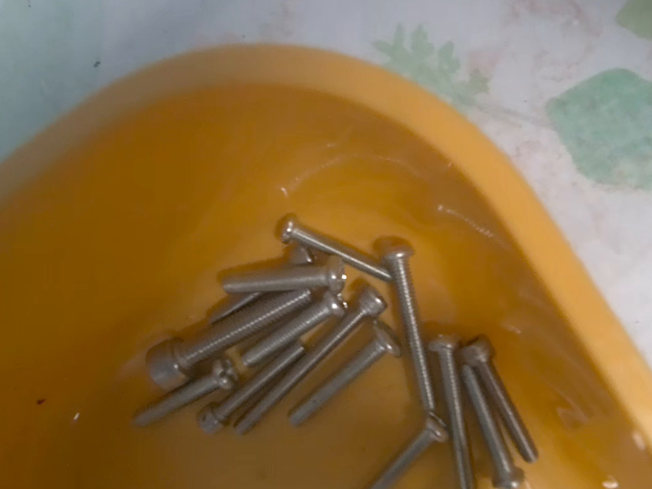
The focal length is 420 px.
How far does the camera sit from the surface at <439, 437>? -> 110 millimetres
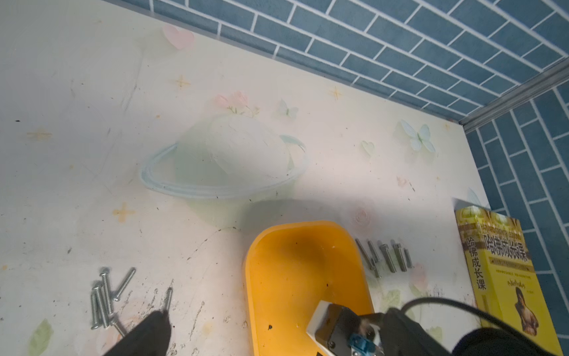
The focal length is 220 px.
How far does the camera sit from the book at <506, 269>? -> 496 millimetres
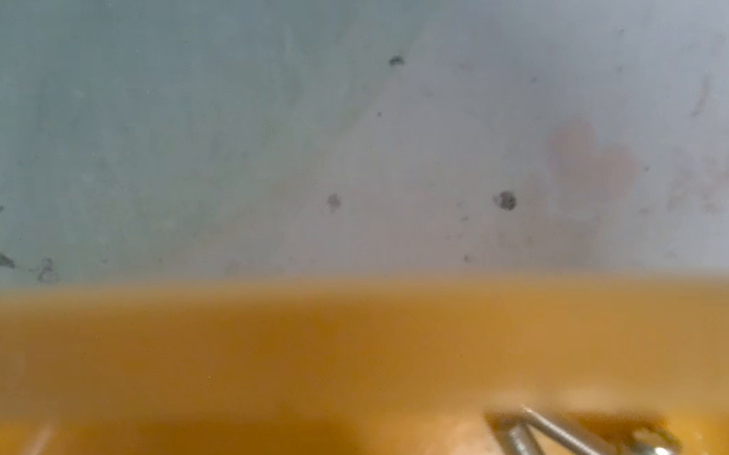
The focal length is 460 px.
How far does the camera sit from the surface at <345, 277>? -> 80 millimetres
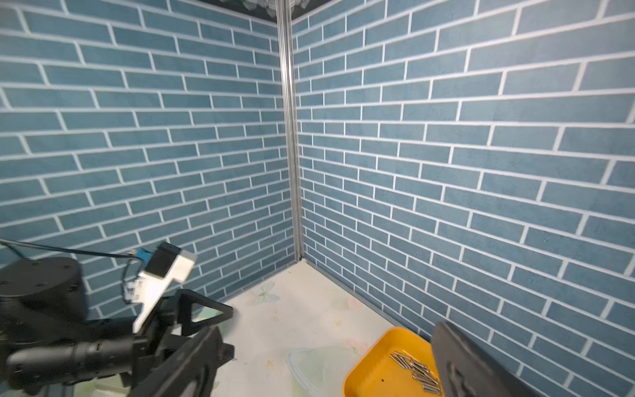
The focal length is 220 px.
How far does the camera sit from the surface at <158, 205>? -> 616 millimetres
